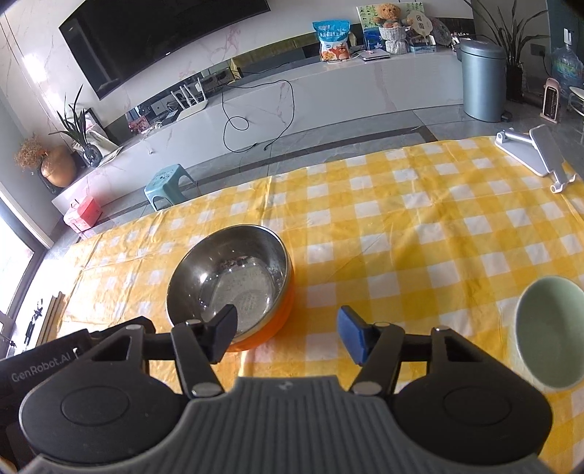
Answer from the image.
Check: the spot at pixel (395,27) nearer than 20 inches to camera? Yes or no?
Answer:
no
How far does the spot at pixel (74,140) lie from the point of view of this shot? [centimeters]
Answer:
Maybe 132.3 centimeters.
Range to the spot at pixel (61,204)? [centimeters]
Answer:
The spot at pixel (61,204) sits about 165.7 centimeters away.
